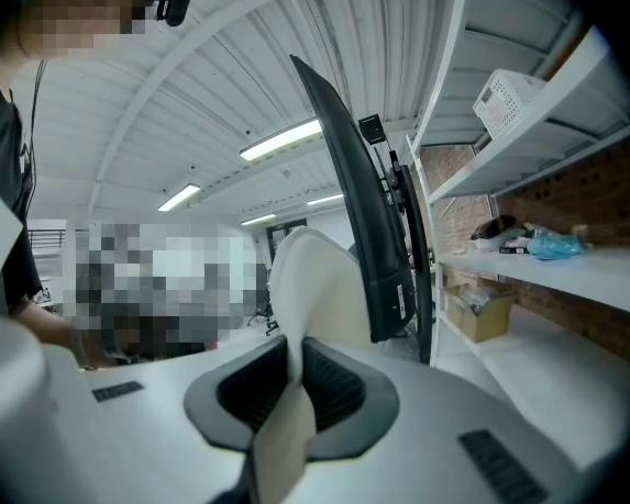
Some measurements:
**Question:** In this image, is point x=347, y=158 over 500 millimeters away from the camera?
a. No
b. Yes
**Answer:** a.

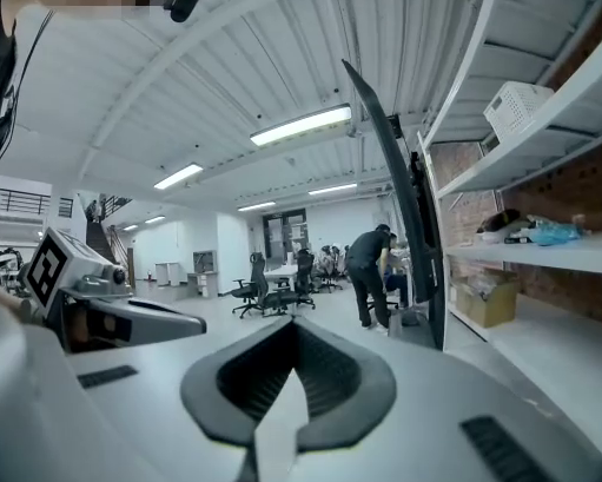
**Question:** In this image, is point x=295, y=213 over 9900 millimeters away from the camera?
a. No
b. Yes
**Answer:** a.

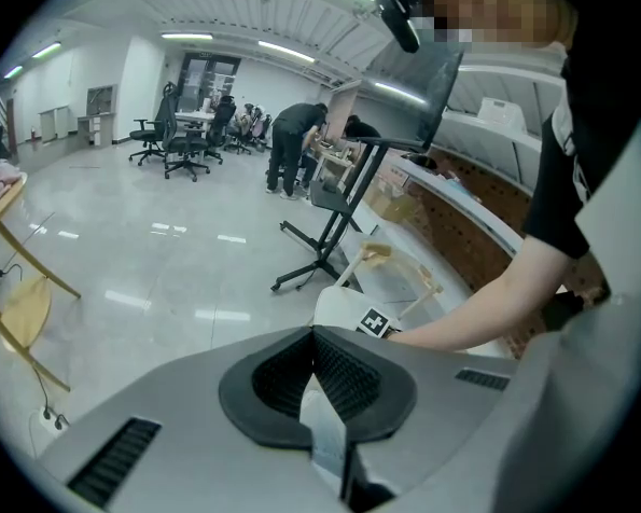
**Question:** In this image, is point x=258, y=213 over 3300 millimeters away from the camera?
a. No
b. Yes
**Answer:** a.

